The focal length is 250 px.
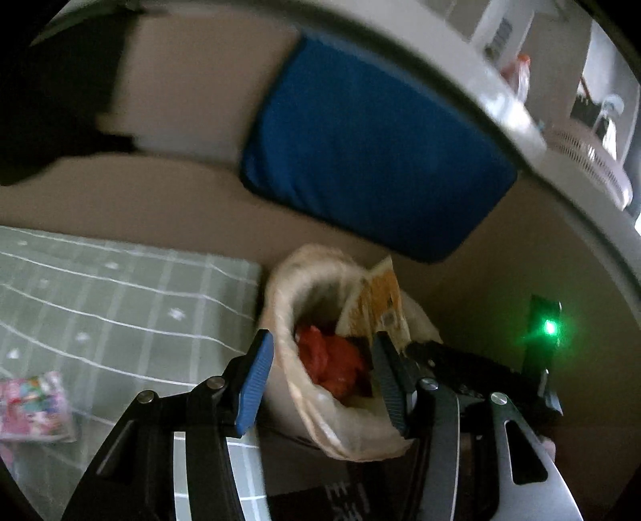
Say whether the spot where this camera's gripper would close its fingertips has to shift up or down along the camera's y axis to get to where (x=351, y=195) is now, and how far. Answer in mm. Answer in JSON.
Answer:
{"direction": "up", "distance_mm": 118}

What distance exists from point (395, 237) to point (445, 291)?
0.684ft

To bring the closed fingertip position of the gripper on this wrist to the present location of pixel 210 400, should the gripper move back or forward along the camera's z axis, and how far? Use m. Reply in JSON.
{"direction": "back", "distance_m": 0.066}

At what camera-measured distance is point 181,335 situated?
204 millimetres

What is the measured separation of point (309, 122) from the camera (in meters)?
0.195

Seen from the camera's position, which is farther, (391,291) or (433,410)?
(391,291)

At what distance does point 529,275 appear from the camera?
29.2cm

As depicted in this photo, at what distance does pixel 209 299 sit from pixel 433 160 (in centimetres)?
29.9

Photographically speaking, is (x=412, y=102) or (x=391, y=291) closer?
(x=412, y=102)

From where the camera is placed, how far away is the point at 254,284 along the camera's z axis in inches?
11.81

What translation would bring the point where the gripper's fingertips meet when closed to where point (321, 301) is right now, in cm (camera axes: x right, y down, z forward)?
(0.1, 0.7, 19.4)

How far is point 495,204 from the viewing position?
0.317 metres

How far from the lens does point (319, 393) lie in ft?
0.626

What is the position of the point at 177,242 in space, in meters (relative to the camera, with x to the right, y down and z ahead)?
(-0.174, -0.034, 0.262)

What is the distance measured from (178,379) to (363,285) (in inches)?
9.89

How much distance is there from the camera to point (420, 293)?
0.450m

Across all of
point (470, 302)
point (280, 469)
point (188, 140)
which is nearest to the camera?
point (188, 140)

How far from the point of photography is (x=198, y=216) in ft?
0.808

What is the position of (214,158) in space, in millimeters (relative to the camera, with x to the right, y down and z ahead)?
(-104, -110, 208)

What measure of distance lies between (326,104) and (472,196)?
24.5 cm

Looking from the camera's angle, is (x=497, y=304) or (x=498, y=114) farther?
(x=497, y=304)

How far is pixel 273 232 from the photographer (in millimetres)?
286

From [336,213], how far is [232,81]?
181mm

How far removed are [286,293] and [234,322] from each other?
64 millimetres

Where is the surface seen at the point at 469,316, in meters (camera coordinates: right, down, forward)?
(0.276, 0.085, 0.394)

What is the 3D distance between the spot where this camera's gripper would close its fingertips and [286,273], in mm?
137

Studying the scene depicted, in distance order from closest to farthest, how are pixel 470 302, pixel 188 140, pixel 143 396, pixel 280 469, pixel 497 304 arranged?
pixel 143 396, pixel 188 140, pixel 280 469, pixel 497 304, pixel 470 302
